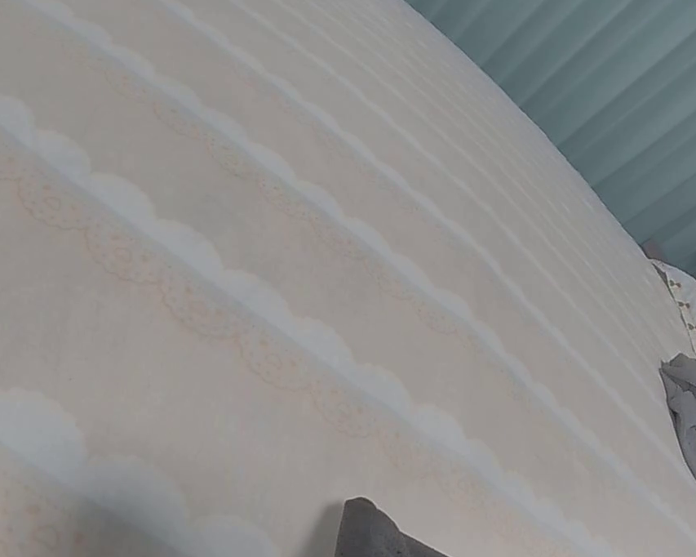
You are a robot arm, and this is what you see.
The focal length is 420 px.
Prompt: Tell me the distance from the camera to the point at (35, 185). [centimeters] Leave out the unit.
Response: 11.9

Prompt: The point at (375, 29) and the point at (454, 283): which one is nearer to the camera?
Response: point at (454, 283)

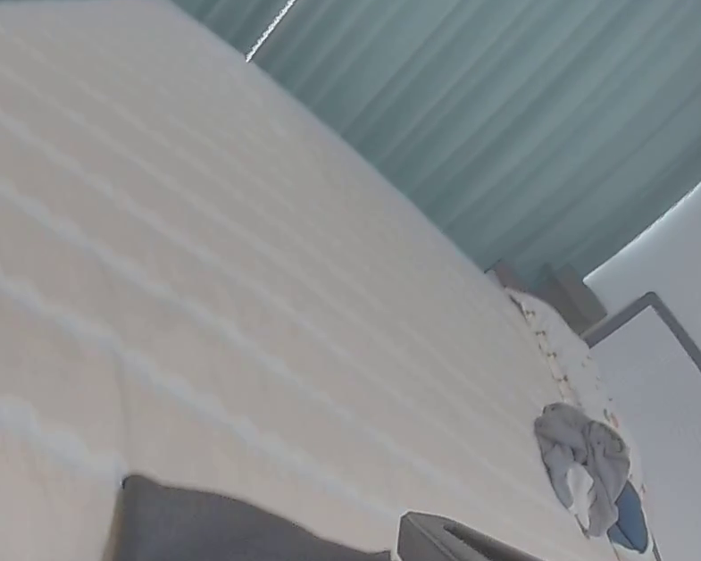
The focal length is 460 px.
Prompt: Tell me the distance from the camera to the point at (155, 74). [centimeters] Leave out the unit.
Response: 61.3

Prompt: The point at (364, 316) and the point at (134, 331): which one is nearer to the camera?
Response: point at (134, 331)

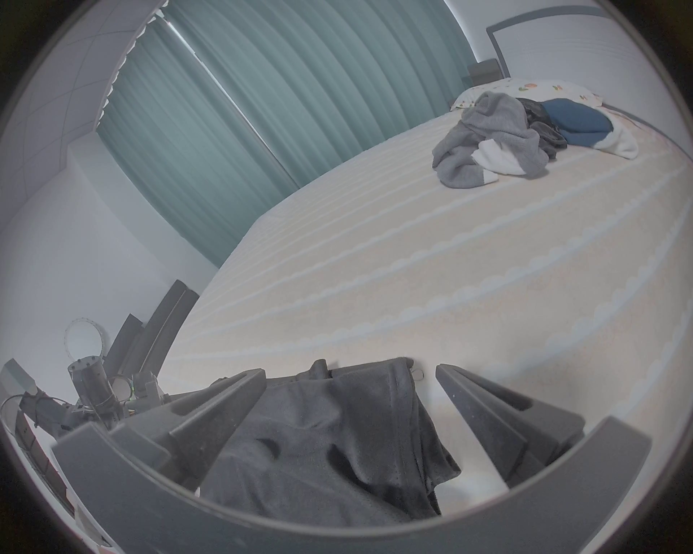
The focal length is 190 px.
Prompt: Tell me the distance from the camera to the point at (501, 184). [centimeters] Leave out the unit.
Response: 22.2

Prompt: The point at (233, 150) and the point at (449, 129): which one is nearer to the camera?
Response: point at (449, 129)

